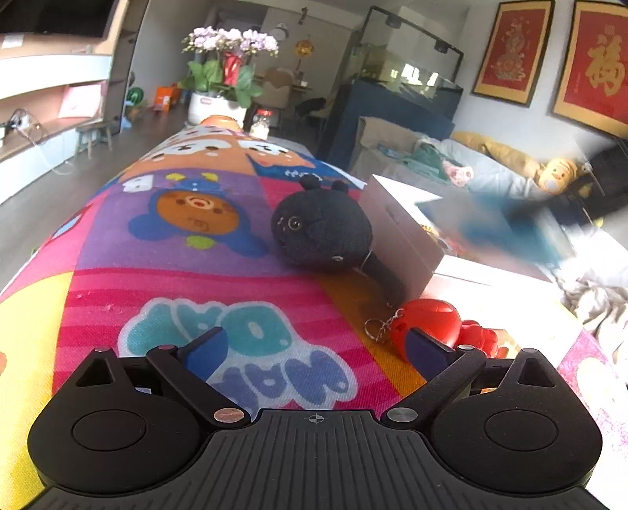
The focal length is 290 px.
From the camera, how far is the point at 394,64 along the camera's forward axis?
2.039 meters

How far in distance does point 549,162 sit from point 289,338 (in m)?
1.784

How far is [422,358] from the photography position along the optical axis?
11.3 centimetres

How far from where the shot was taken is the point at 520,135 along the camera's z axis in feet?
4.917

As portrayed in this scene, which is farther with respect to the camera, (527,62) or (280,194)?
(527,62)

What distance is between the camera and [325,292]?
234mm

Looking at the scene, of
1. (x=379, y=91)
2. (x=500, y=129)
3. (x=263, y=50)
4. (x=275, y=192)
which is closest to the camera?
(x=275, y=192)

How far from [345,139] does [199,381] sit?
223.9 centimetres

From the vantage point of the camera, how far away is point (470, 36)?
1887 millimetres

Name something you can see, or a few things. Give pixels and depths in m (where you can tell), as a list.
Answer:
- sofa [499, 165]: 1.475 m
- glass jar [260, 123]
- long table [188, 251]: 0.212 m
- glass tank [408, 74]
- patterned tabletop [165, 274]: 0.180 m

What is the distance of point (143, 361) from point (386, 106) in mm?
2324

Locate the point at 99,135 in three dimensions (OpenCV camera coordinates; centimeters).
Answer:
(-163.9, -93.4, 163.7)

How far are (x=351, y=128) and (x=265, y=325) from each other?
2.148 metres

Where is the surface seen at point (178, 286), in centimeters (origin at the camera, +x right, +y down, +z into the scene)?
(-9.0, 1.8, 17.8)

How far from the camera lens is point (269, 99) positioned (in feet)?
10.982

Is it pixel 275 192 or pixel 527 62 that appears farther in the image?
pixel 527 62

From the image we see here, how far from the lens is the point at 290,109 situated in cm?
383.3

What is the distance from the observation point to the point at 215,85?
986 mm
